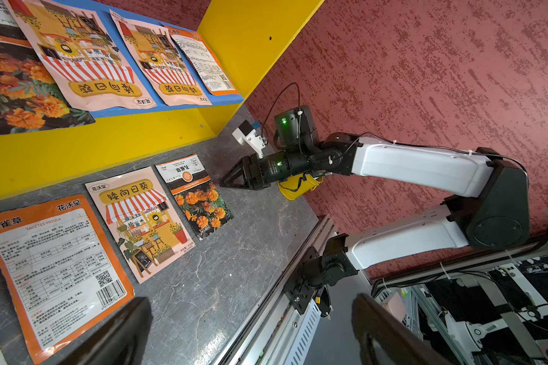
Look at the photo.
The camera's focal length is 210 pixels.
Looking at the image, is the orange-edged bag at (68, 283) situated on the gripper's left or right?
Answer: Left.
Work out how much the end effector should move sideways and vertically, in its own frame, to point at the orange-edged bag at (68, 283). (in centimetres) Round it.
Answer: Left by 23 centimetres, then down by 14 centimetres.
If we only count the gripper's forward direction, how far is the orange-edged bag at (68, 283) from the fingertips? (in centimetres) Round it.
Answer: 13 centimetres.
